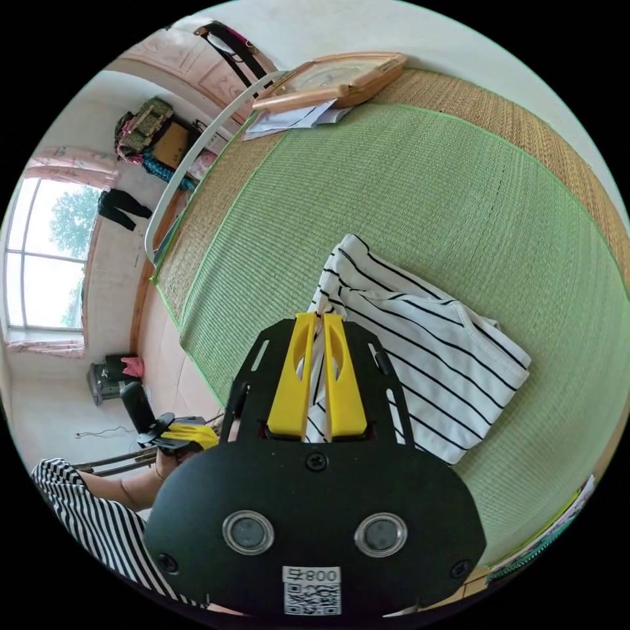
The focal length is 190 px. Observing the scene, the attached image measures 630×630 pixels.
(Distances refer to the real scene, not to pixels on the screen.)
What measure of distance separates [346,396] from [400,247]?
0.701ft

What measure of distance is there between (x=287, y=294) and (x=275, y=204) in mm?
183

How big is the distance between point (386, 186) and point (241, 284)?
0.299 metres

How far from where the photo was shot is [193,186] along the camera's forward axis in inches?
54.86

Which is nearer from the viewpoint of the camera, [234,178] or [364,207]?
[364,207]

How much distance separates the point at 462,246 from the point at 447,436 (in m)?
0.235

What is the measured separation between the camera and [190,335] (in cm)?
38.9

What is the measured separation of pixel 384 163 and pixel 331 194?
0.340 ft

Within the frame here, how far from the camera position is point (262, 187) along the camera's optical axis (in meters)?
0.324

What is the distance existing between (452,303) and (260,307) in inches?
10.99

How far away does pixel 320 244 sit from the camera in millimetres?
264

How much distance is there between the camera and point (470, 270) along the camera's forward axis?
0.581ft

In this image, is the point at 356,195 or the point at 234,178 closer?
the point at 356,195

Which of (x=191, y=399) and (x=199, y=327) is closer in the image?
(x=199, y=327)

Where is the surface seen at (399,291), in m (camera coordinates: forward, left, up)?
(0.204, -0.095, 0.036)

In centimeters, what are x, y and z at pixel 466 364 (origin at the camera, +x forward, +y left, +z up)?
(16.5, -16.6, -4.8)

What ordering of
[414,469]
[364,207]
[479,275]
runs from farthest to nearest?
[364,207] → [479,275] → [414,469]

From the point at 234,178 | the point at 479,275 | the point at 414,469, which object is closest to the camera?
the point at 414,469

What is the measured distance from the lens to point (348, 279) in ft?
0.730

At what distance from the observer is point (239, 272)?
0.334 m

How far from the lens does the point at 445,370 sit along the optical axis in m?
0.178

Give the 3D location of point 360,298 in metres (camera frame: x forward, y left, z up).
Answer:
(0.214, -0.049, 0.027)

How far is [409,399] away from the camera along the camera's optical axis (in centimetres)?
19.1
